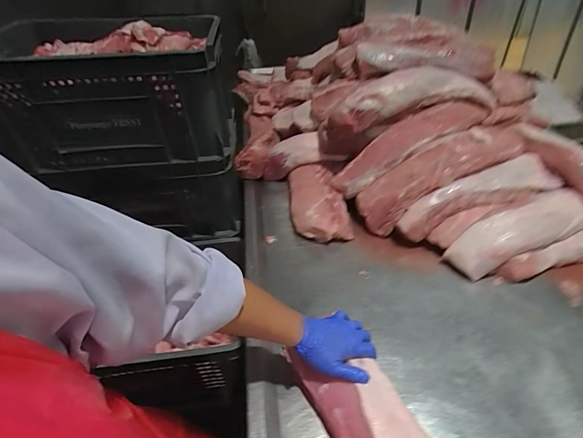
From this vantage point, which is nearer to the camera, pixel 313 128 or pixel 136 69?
pixel 136 69

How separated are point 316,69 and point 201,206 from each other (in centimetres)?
63.4

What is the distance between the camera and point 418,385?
1.920 feet

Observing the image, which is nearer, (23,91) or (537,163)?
(23,91)

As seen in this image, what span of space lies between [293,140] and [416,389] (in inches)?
28.98

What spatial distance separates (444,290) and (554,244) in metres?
0.29

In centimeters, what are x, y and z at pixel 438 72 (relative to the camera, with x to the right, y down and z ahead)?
(41.5, -41.2, 96.8)

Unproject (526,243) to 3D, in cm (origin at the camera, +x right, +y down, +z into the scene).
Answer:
(51.7, 5.4, 73.6)

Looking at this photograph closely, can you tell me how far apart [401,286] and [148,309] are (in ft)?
1.83

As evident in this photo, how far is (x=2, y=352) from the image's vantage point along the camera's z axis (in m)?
0.21

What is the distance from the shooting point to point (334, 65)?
109.2 cm

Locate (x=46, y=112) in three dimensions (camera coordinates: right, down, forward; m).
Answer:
(-0.497, -0.216, 0.751)

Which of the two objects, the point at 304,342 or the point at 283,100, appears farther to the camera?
the point at 283,100

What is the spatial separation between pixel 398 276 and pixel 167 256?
55.4 cm

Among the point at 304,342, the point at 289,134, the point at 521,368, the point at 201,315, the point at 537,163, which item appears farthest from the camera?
the point at 289,134

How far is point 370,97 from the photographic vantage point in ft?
2.99

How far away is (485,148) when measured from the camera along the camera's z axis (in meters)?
0.83

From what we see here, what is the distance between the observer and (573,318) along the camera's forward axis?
0.67m

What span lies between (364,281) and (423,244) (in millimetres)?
196

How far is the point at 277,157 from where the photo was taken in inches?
40.48

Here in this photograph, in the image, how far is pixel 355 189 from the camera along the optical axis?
2.992 ft

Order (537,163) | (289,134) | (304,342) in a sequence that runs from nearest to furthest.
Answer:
(304,342) < (537,163) < (289,134)

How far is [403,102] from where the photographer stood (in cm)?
92.5
